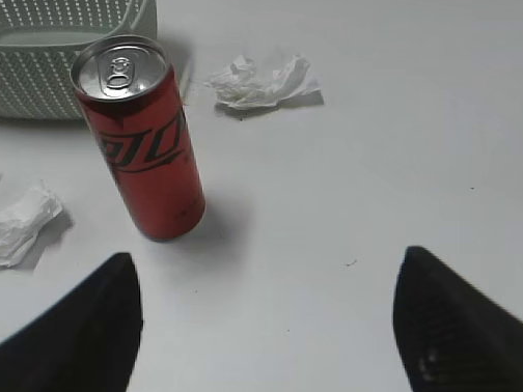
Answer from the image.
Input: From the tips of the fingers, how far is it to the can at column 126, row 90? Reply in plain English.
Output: Measured from the fingertips, the can at column 126, row 90 is 0.192 m away.
